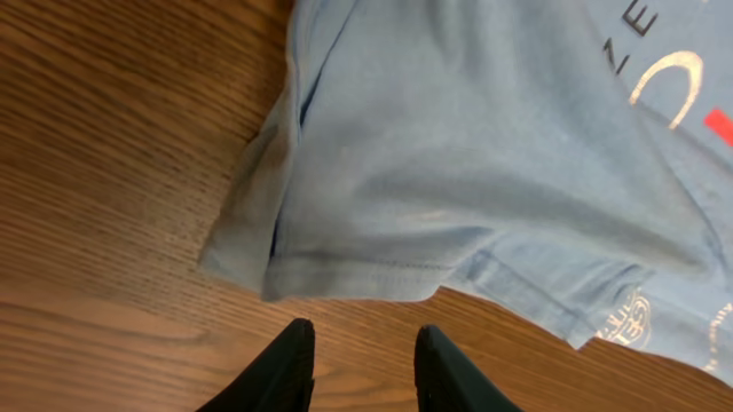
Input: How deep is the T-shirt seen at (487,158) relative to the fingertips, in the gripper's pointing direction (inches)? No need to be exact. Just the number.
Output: 3
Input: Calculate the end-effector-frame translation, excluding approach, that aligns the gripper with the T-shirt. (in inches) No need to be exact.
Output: right: 2, up: 1
